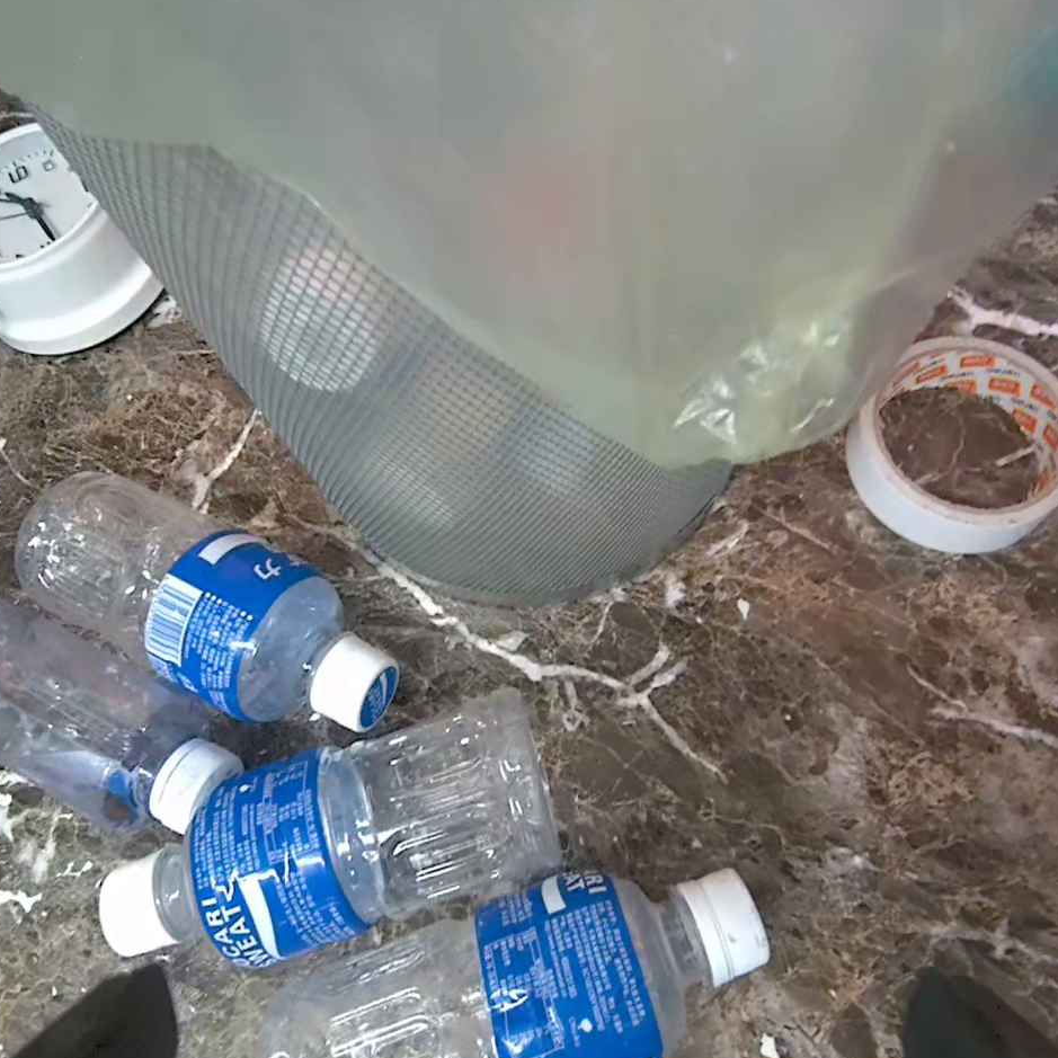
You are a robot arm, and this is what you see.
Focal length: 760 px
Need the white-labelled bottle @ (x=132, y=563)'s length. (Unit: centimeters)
16.7 centimeters
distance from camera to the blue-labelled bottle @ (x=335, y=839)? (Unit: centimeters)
25.0 centimeters
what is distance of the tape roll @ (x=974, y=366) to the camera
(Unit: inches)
13.8 inches
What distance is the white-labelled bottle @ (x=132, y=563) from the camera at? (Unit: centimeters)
29.9 centimeters
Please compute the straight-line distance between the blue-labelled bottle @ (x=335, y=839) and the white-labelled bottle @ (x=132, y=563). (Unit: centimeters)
13.5 centimeters
